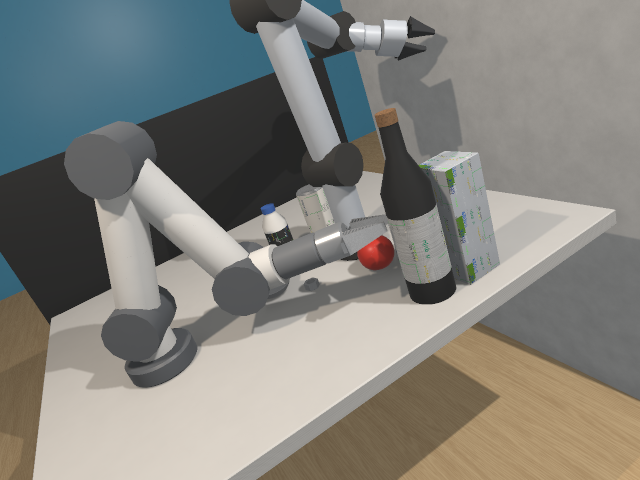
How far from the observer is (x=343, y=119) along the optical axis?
4562mm

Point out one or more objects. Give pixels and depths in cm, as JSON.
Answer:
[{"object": "bottle", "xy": [275, 226], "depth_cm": 100.0}]

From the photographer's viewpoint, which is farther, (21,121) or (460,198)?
(21,121)

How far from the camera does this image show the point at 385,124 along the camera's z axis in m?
0.630

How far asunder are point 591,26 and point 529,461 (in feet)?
3.078

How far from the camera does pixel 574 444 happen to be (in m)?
1.079

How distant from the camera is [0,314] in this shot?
3.335 m

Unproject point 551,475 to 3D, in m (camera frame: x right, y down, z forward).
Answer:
(0.521, 0.530, 1.032)

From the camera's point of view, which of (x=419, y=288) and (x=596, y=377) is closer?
(x=419, y=288)

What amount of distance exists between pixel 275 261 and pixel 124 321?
0.835 ft

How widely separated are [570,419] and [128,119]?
12.079 feet

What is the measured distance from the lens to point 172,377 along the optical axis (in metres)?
0.765

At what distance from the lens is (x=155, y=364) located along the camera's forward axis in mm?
758

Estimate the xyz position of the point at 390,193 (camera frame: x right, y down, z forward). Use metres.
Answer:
(0.101, -0.067, 0.658)

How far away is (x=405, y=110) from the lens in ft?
4.538

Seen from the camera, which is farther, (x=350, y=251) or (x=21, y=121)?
(x=21, y=121)

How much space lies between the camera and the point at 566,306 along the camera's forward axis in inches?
46.88

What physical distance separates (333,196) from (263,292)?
263 millimetres
